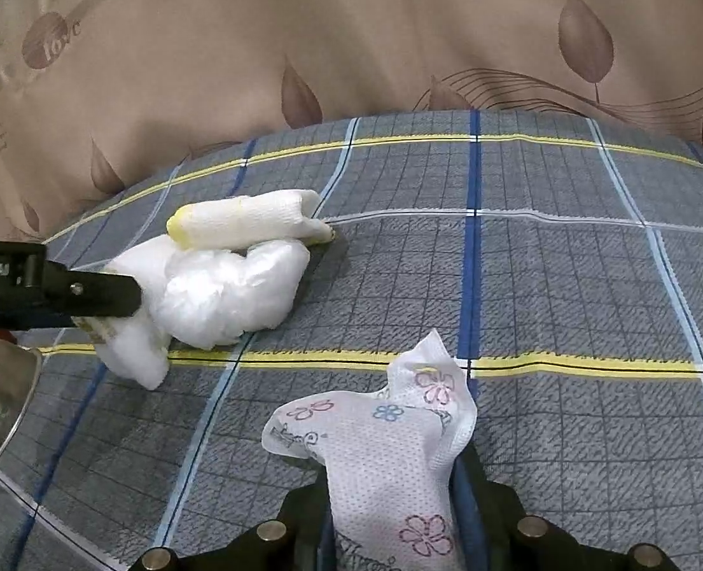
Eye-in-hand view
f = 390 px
What's the camera's distance to the white flowered packet? Write "none" for anything that's not in the picture. Answer: Its depth is about 3.4 inches.
At which pixel can you see the beige leaf-print wall, and how far away, in inches? Write "none" for anything that's not in the picture. Answer: (401, 50), 11.8 inches
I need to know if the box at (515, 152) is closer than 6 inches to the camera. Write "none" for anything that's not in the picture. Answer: none
